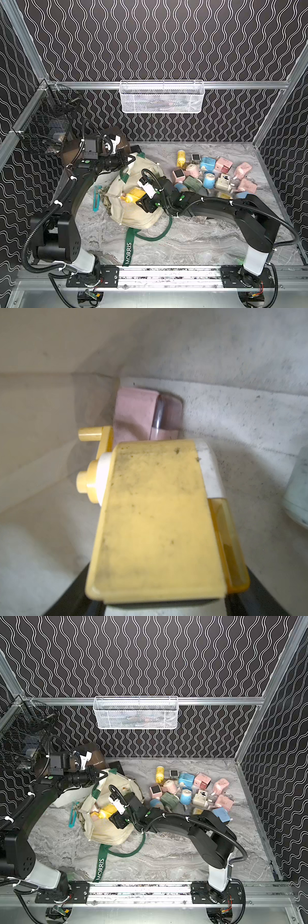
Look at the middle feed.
**Question:** From this vantage point, how far off is the yellow sharpener seen at (154, 516) in cm?
**Answer:** 7.4 centimetres

**Question:** Where along the depth axis is the pink sharpener seen at (136, 414), counting from the camera in cm?
**Answer:** 18.7 centimetres

**Question:** how far point (163, 566) from the yellow sharpener seen at (154, 516)
Answer in cm.
**Answer:** 1.8 centimetres

**Question:** Now find how far the pink sharpener seen at (136, 414) is from point (147, 563). Answer in cm.
**Answer:** 14.9 centimetres

**Question:** Point (163, 566) is less than 10 centimetres from camera, true?
**Answer:** yes

**Question:** Report the depth value at point (241, 436). Answer in cm.
**Answer:** 18.2 centimetres

